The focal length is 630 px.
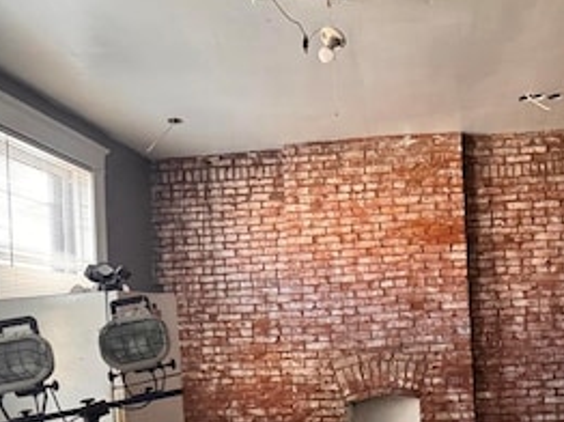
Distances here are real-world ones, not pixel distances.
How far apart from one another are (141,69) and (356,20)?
140cm

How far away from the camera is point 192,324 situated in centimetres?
569

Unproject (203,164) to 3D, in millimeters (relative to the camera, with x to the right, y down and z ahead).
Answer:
(-635, -361, 5913)

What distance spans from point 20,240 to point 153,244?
67.1 inches

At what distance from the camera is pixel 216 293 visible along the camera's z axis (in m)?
5.68

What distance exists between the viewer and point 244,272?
18.5 ft

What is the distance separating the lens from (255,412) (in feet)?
17.7

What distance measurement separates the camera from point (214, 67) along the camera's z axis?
3.97 meters

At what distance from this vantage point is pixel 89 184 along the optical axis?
5030 millimetres

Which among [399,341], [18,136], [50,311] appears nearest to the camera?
[50,311]

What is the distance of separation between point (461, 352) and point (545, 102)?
207 cm

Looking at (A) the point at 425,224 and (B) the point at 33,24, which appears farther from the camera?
(A) the point at 425,224

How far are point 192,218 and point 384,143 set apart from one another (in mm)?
1814

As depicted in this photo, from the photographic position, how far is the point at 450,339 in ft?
16.5

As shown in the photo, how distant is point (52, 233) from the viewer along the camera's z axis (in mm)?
4641

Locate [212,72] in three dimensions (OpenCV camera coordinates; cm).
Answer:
(-37, -78, 404)

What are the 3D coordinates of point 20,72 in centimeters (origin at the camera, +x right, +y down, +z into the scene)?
(-145, -75, 418)

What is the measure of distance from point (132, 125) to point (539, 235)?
3353mm

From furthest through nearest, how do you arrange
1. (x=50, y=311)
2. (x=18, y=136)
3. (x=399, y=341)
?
(x=399, y=341) → (x=18, y=136) → (x=50, y=311)

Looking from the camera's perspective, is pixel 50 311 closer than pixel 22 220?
Yes

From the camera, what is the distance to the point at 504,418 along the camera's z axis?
4.91m

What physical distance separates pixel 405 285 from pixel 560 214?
1459mm
